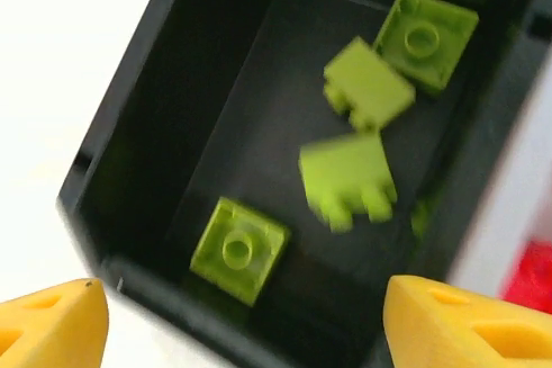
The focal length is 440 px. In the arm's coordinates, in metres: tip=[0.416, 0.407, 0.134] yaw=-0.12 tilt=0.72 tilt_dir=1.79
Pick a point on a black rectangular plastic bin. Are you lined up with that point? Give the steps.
Black rectangular plastic bin: pixel (154, 88)
Spot straight below the gripper: (312, 262)
Error right in the picture ≈ -0.046 m
Error up in the picture ≈ 0.066 m
Picture right, in the arm's axes = (cos(yaw), sin(yaw)) = (cos(-0.12), sin(-0.12)) = (0.993, -0.120)
Picture up, in the arm's axes = (-sin(yaw), cos(yaw)) = (0.120, 0.993)
Move = error right × picture right + error up × picture up = -0.046 × (0.993, -0.120) + 0.066 × (0.120, 0.993) = (-0.038, 0.071) m
Goal = tip + move = (0.416, 0.407) + (-0.038, 0.071) = (0.378, 0.478) m
Distance to move = √((-0.038)² + 0.071²) = 0.081 m
Lined up (within 0.02 m)? 0.081 ≥ 0.02, so no
